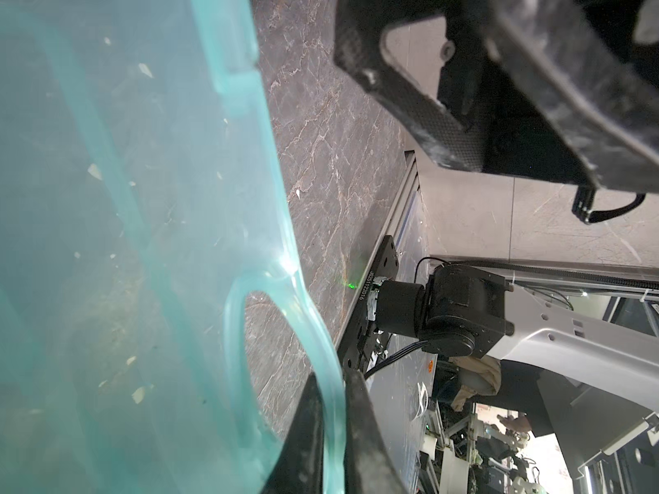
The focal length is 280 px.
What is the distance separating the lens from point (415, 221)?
1.787 feet

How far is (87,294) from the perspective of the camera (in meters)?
0.115

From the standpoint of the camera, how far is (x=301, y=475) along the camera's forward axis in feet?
0.200

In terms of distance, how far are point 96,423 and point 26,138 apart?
0.107 m

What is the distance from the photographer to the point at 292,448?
0.067 metres

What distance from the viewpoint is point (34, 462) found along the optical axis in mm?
105

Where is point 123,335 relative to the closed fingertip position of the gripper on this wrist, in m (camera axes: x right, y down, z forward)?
(-0.094, -0.010, 0.030)

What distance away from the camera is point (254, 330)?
0.196m

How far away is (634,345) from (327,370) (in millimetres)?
310

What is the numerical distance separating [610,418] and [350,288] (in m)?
0.554

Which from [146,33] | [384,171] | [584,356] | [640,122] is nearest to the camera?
[640,122]

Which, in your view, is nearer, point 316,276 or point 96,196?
point 96,196

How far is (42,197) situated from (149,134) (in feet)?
0.157

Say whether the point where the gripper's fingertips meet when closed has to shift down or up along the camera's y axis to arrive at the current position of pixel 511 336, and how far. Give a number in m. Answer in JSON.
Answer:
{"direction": "down", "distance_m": 0.031}

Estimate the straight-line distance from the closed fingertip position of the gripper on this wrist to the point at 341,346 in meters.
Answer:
0.214

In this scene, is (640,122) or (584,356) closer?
(640,122)

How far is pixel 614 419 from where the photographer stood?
47.9cm

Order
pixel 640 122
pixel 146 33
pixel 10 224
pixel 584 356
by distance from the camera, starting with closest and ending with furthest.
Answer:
pixel 640 122 < pixel 10 224 < pixel 146 33 < pixel 584 356

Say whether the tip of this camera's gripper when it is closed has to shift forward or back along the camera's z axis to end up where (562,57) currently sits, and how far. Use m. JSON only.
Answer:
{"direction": "back", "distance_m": 0.053}

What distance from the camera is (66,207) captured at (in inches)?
4.21

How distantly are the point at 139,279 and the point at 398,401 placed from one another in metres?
0.485

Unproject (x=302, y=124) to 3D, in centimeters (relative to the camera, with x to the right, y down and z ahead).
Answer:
(-2.2, -9.7, 23.1)

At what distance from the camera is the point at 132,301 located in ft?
0.424

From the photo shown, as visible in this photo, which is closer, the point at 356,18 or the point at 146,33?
the point at 356,18

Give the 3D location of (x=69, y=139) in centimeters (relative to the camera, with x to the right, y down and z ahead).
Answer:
(-9.9, -3.9, 10.6)

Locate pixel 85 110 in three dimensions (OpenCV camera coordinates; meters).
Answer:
(-0.097, -0.051, 0.109)

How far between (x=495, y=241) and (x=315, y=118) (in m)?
0.512
